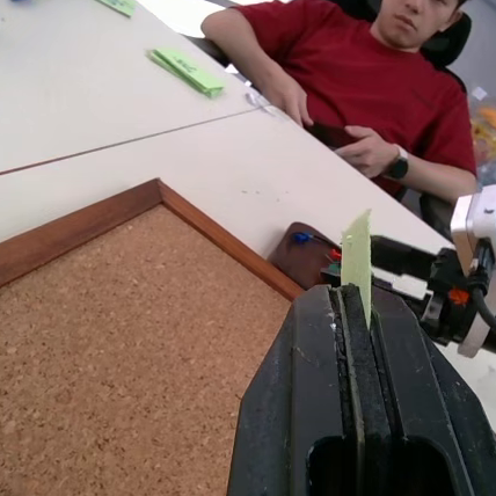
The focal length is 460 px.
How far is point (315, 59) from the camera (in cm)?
92.0
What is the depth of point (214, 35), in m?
0.857
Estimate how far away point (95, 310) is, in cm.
20.5
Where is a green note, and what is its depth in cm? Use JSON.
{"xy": [169, 59], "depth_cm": 52.7}
